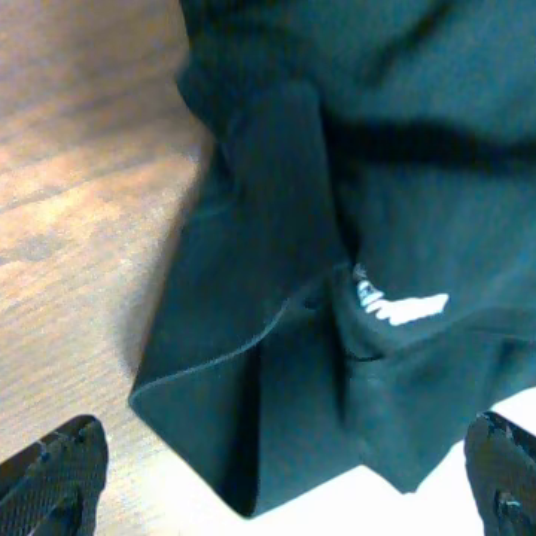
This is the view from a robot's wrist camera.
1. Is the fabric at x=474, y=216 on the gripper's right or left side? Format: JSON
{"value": "right"}
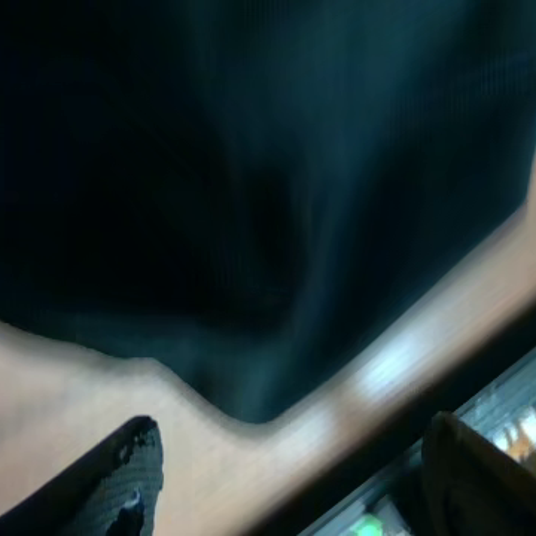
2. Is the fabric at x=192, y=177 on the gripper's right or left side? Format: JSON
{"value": "left"}
